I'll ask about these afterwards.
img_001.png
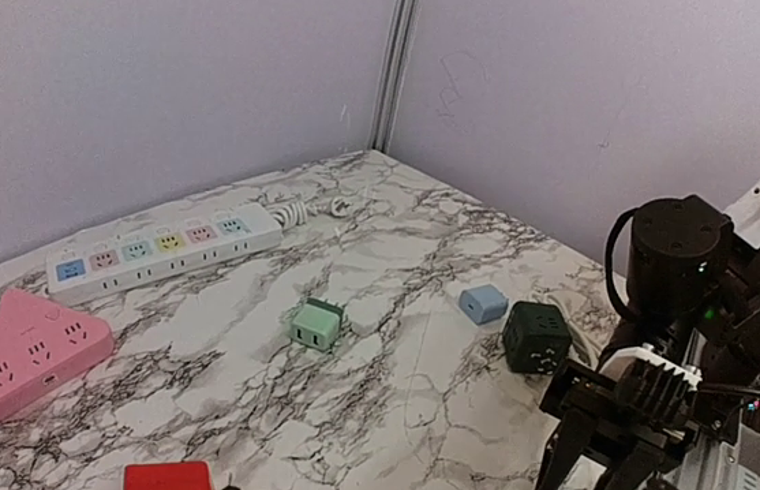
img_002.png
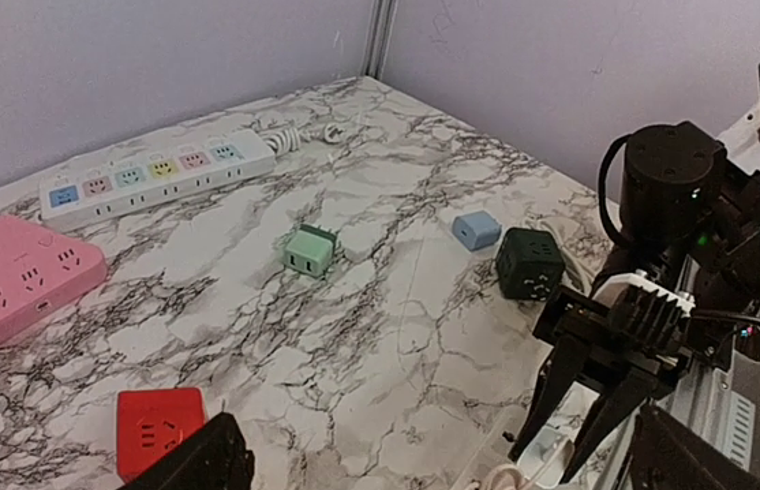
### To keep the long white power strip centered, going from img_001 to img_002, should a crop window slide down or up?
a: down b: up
b

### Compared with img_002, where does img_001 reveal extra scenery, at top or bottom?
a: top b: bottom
a

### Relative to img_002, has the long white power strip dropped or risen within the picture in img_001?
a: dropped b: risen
a

